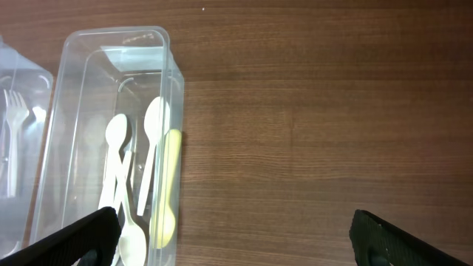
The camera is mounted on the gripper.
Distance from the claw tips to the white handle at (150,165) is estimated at 11.0 inches.
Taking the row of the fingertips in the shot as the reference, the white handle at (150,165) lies above it.
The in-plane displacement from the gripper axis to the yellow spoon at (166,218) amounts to 3.6 inches left and 6.4 inches down.
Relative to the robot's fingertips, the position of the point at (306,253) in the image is lower.
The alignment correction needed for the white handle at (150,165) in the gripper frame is 4.8 inches left and 4.5 inches down.
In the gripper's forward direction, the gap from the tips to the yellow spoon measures 6.6 inches.
